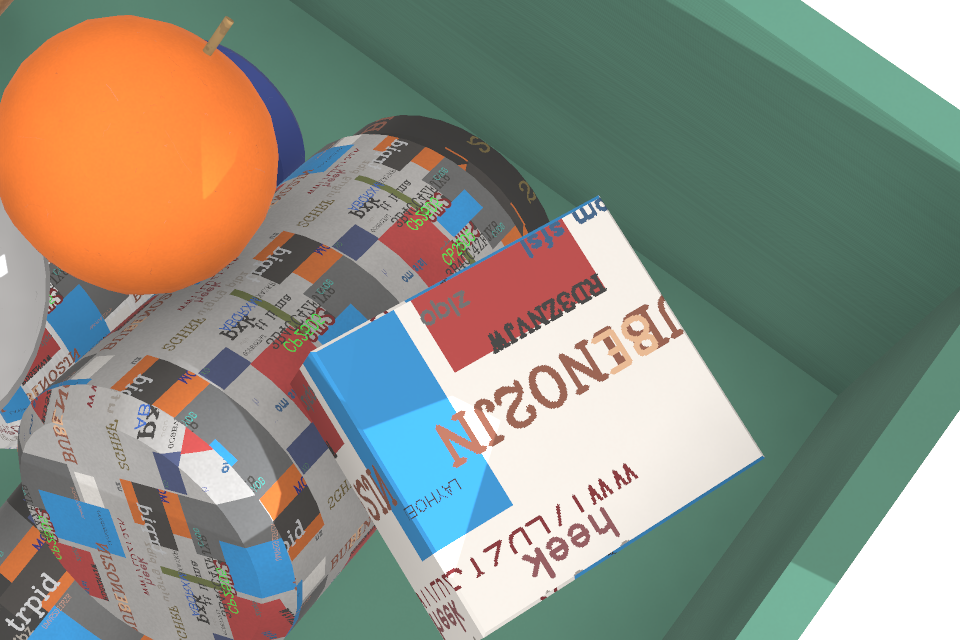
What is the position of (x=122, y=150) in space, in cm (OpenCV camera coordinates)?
(-8.2, -3.9, 41.2)

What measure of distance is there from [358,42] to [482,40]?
9.8 cm

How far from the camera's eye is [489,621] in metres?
0.398

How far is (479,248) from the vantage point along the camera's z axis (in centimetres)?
48.8

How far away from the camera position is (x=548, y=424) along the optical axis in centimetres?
41.5

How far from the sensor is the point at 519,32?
0.510m

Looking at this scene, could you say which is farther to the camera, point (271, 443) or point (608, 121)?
point (608, 121)

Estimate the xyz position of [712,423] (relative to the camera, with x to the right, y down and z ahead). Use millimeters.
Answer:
(55, 25, 426)

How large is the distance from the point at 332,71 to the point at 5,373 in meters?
0.212

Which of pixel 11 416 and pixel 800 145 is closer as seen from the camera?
pixel 800 145

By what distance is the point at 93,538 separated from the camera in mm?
451

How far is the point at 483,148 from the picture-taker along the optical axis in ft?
1.676

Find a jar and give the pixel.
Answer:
(212,412)

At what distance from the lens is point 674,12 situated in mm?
428

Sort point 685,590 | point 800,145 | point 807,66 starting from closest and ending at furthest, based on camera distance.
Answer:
point 807,66, point 800,145, point 685,590

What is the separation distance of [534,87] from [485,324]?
0.472ft

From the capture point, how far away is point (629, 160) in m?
0.541

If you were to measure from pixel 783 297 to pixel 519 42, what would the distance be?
0.383 ft
